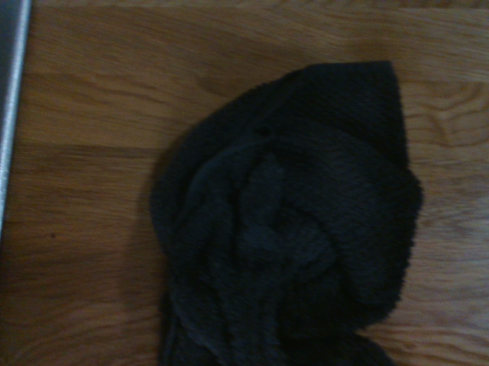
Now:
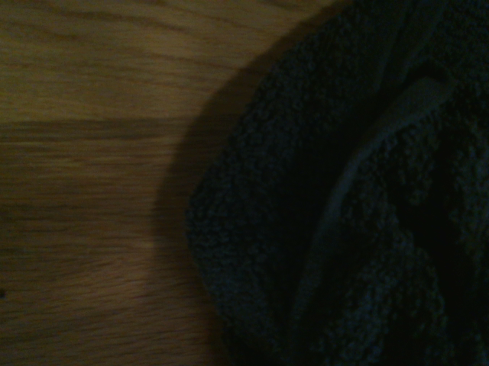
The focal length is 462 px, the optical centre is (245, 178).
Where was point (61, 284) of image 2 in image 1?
[84, 233]
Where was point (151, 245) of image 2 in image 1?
[135, 217]
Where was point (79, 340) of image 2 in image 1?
[91, 265]
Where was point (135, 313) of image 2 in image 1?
[122, 253]
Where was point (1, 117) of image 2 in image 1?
[64, 142]
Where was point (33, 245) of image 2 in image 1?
[72, 212]
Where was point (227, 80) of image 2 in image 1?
[184, 130]
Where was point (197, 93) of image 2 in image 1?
[168, 136]
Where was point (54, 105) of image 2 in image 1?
[92, 138]
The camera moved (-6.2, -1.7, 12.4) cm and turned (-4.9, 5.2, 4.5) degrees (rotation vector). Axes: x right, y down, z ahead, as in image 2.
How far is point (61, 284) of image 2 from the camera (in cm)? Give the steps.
In image 1: (84, 233)
Lens distortion: small
Corrected for the turn = (84, 233) rotated by (4.9, -5.2, -4.5) degrees = (40, 209)
Parallax in y = 209 - 284 = -75 px
Pixels from centre = 209 - 178 = 31 px
Depth = (focal length × move down - pixels from centre × move ahead) / parallax = (462 × (-1.7) - 31 × 12.4) / (-75) = (-785.4 - 384.4) / (-75) = -1169.8 / (-75) = 15.6 cm
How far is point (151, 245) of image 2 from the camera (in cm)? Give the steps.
In image 1: (135, 217)
Lens distortion: small
Corrected for the turn = (135, 217) rotated by (4.9, -5.2, -4.5) degrees = (92, 188)
Parallax in x = 92 - 151 = -59 px
Pixels from centre = 92 - 245 = -153 px
Depth = (focal length × move right - pixels from centre × move ahead) / parallax = (462 × (-6.2) - (-153) × 12.4) / (-59) = (-2864.4 - (-1897.2)) / (-59) = -967.2 / (-59) = 16.4 cm
